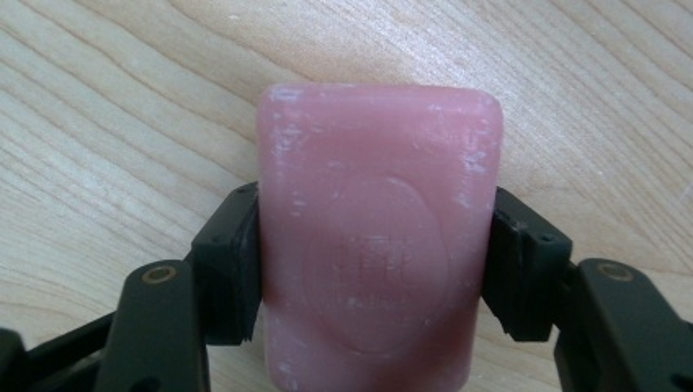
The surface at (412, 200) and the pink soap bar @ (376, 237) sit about 1.0 cm from each other.
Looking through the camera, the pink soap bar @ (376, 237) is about 7.2 cm away.
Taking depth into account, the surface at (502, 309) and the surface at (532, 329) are 0.7 cm apart.
